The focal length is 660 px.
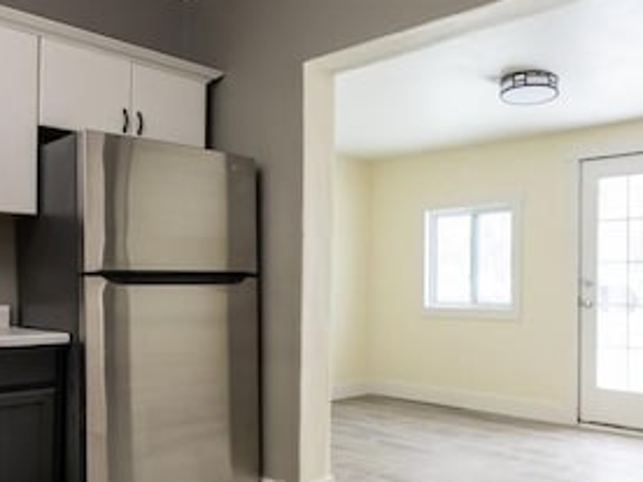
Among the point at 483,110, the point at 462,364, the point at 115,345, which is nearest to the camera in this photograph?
the point at 115,345

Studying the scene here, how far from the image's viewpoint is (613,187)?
4.90m

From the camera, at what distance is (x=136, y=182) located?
9.19ft

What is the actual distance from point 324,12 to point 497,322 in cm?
349

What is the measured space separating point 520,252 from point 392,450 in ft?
7.04

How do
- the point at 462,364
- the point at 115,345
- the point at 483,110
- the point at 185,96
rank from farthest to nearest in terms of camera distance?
1. the point at 462,364
2. the point at 483,110
3. the point at 185,96
4. the point at 115,345

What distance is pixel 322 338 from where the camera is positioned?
3.14 m

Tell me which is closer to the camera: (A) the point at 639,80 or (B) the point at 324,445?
(B) the point at 324,445

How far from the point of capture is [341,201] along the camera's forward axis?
6594mm

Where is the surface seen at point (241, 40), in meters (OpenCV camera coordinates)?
(-0.37, -1.01, 3.48)

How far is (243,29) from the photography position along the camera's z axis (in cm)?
347

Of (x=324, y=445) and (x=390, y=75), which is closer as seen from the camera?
(x=324, y=445)

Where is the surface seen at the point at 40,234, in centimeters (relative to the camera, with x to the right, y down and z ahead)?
(-115, -2, 300)

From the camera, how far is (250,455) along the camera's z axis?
10.3 feet

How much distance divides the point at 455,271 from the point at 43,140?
4011mm

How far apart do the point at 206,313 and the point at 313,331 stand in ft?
1.58

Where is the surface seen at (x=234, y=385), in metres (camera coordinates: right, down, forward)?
(-0.37, 0.66, 3.07)

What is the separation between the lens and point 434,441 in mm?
4555

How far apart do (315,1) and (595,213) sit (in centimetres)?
303

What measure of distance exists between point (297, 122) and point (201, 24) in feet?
3.42

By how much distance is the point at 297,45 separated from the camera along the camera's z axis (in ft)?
10.3

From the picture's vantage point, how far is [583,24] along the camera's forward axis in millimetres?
3060

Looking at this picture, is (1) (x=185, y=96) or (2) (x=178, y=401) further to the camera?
(1) (x=185, y=96)
